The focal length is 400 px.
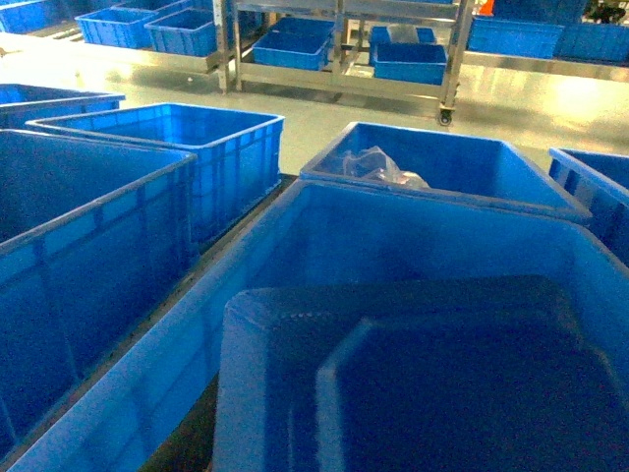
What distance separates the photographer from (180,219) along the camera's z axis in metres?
0.532

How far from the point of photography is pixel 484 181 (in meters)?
0.879

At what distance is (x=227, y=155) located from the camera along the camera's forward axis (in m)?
0.675

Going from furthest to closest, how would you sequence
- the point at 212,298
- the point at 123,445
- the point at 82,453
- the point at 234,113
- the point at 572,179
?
the point at 234,113, the point at 572,179, the point at 212,298, the point at 123,445, the point at 82,453

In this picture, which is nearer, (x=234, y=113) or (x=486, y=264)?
(x=486, y=264)

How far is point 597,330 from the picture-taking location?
34.9 cm

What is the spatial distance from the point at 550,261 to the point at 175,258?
1.524 ft

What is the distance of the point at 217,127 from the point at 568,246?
0.814 meters

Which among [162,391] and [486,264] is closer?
[162,391]

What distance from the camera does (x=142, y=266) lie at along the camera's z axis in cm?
46.0

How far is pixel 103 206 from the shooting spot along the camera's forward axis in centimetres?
37.3

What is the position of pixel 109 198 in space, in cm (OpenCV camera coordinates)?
(-20.7, -4.7, 38.2)

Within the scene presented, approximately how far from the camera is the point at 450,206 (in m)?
0.457

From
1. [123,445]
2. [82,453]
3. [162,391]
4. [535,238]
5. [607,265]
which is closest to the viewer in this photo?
[82,453]

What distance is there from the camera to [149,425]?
0.202 metres

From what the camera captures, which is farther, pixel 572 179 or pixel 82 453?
pixel 572 179

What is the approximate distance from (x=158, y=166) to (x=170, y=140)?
19.44 inches

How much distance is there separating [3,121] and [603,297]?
0.967m

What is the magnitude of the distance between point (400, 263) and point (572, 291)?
0.185 metres

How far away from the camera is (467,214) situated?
456 millimetres

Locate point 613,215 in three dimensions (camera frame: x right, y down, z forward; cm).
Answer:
(42.2, -4.5, 57.4)

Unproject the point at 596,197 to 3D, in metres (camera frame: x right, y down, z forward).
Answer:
(0.437, -0.079, 0.633)

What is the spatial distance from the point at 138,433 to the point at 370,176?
0.573 meters
